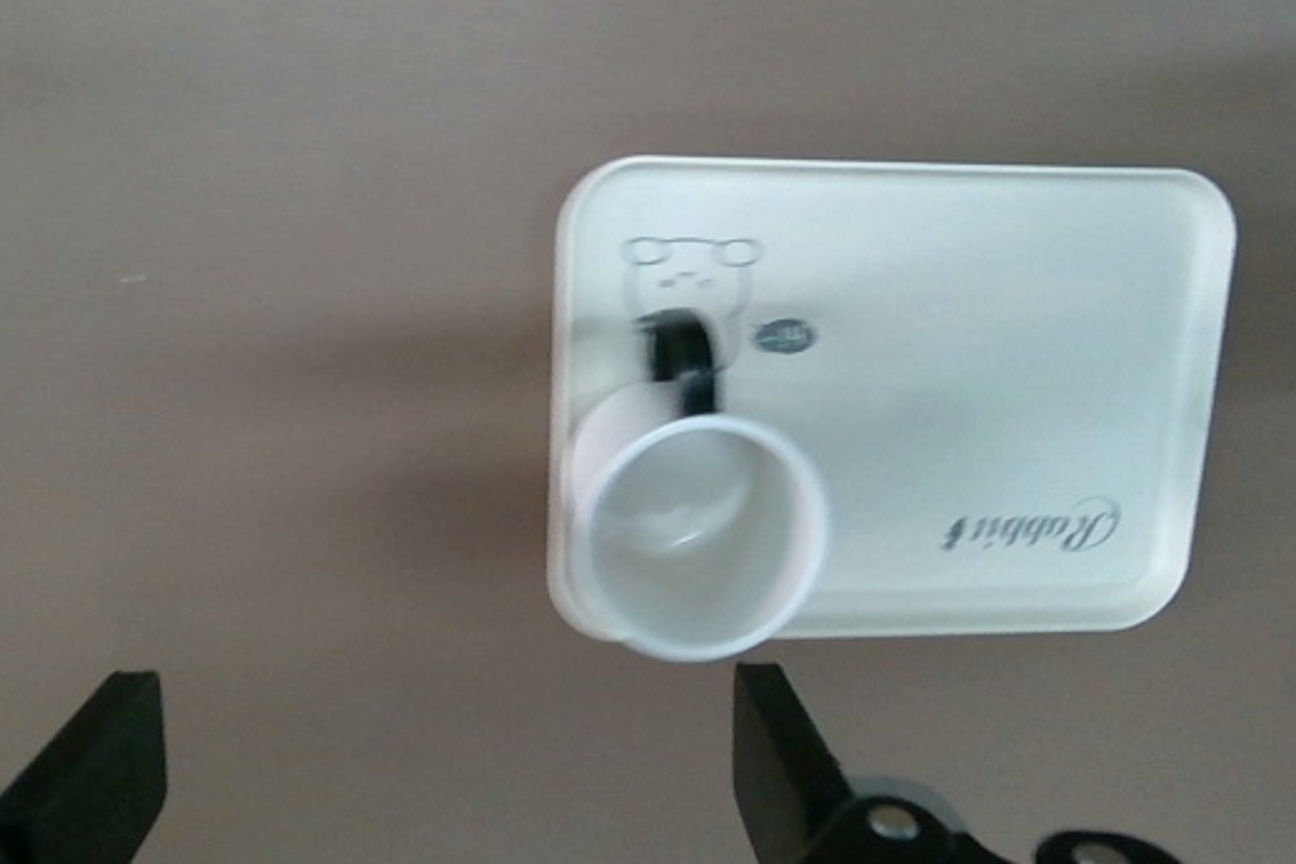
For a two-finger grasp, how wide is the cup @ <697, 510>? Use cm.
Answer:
9.8 centimetres.
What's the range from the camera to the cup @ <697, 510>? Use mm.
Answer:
450 millimetres.
